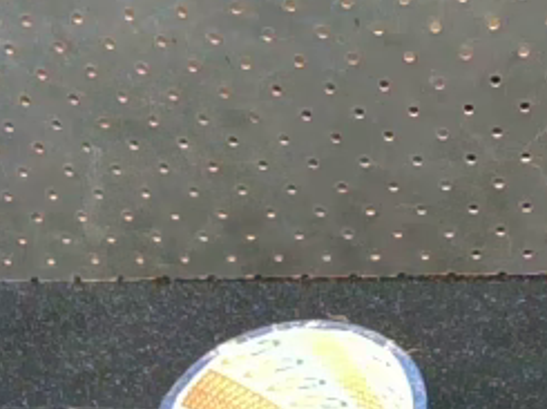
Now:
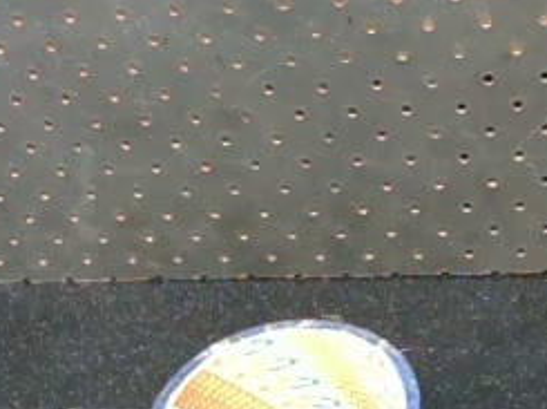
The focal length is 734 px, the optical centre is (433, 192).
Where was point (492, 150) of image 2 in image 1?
[499, 152]
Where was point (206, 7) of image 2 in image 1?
[214, 8]
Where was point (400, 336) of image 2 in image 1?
[407, 337]
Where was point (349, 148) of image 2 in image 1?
[356, 149]
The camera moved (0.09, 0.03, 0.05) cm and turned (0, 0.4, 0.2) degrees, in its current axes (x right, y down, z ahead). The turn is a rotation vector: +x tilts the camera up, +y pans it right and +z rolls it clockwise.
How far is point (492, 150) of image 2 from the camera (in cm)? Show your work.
In image 1: (499, 152)
Lens distortion: small
With the camera's turn undone = (499, 152) rotated by (0, -0.4, -0.2) degrees = (494, 152)
Parallax in x = 494 - 492 = 2 px, too small to triangulate
Estimated depth ≈ 34.5 cm
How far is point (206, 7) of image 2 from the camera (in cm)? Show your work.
In image 1: (214, 8)
Lens distortion: small
With the camera's turn undone = (214, 8) rotated by (0, -0.4, -0.2) degrees = (208, 8)
Parallax in x = 208 - 206 = 2 px, too small to triangulate
Estimated depth ≈ 32.8 cm
